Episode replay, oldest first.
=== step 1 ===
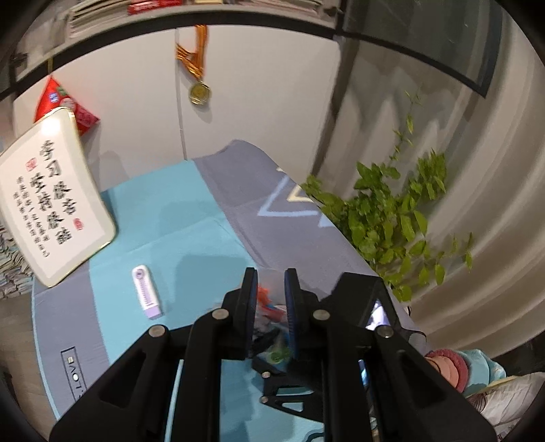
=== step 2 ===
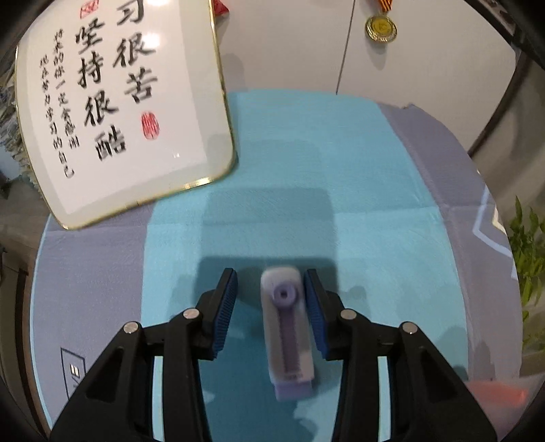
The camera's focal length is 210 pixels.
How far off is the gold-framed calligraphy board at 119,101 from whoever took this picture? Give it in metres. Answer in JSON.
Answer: {"value_m": 0.097}
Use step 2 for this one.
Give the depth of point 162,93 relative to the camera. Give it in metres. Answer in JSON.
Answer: {"value_m": 0.106}
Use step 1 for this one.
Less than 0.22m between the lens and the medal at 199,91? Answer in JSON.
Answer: {"value": false}
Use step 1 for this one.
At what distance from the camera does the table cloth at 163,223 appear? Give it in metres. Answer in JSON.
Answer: {"value_m": 0.309}
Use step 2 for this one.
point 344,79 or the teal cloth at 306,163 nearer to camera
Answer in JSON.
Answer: {"value": "teal cloth at 306,163"}
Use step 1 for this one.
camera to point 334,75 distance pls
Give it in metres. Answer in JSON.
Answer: {"value_m": 0.598}
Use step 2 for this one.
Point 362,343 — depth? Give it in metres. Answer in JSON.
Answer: {"value_m": 0.061}
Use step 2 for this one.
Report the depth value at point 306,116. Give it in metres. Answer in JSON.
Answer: {"value_m": 0.207}
